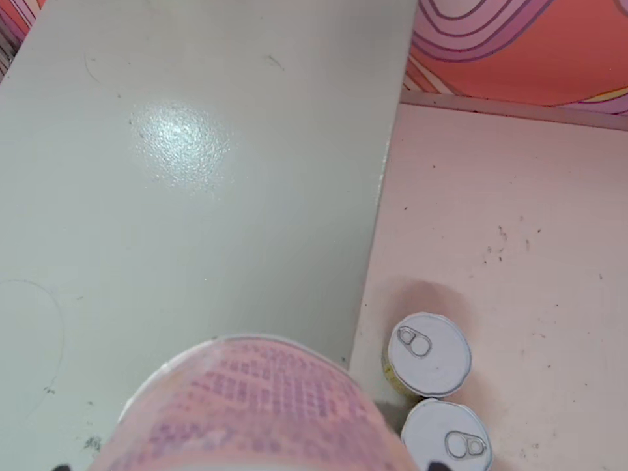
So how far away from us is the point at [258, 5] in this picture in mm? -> In camera coordinates, the point at [258, 5] has a depth of 224 mm.
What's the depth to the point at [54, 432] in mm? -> The point at [54, 432] is at a depth of 150 mm.
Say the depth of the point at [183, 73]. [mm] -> The camera sees the point at [183, 73] at a depth of 211 mm.
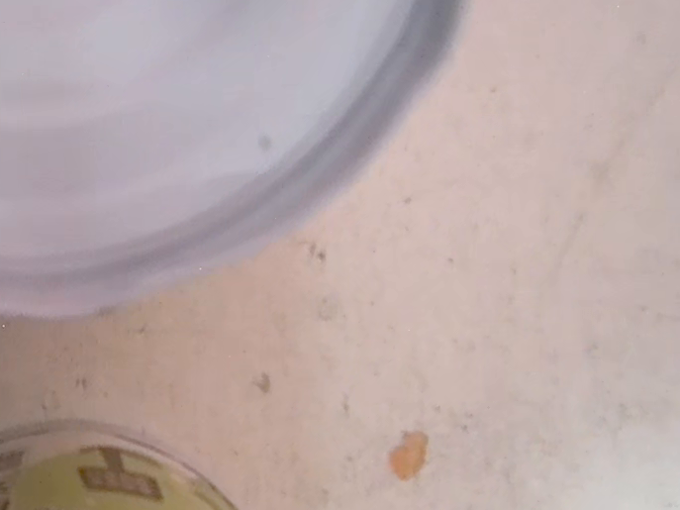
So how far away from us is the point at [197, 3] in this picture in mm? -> In camera coordinates, the point at [197, 3] has a depth of 53 mm.
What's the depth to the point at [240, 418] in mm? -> The point at [240, 418] is at a depth of 115 mm.
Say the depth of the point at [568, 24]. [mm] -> The camera sees the point at [568, 24] at a depth of 133 mm.
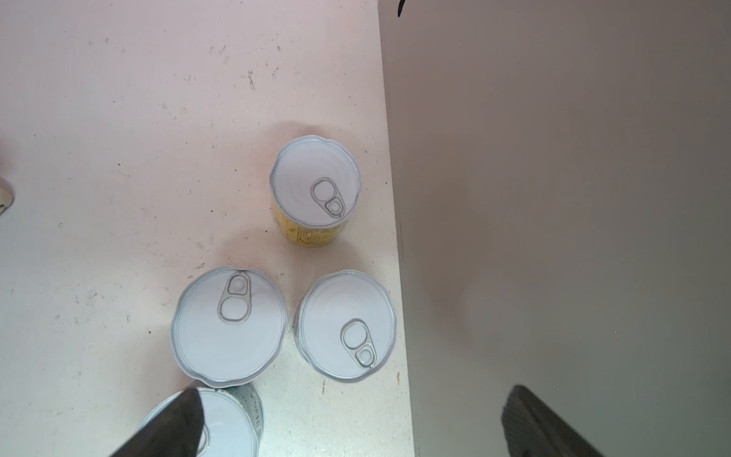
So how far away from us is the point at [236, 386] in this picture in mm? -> In camera coordinates, the point at [236, 386] has a depth of 219 mm.
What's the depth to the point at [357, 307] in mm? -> The point at [357, 307] is at a depth of 236 mm.
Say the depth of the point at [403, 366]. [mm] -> The camera sees the point at [403, 366] at a depth of 294 mm.
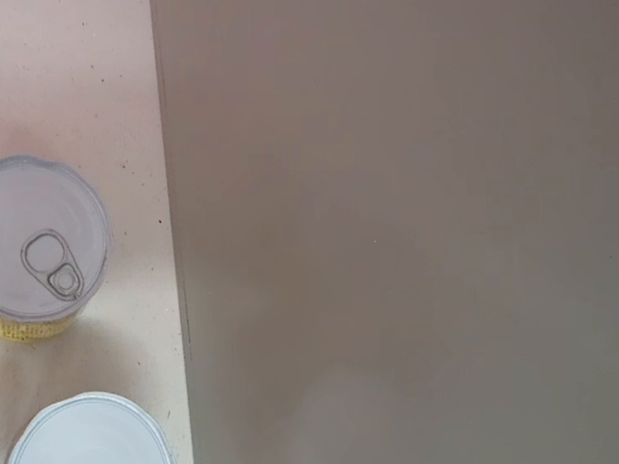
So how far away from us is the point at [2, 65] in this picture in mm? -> In camera coordinates, the point at [2, 65] has a depth of 306 mm.
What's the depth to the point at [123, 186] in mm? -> The point at [123, 186] is at a depth of 323 mm.
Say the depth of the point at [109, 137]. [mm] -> The camera sees the point at [109, 137] at a depth of 328 mm.
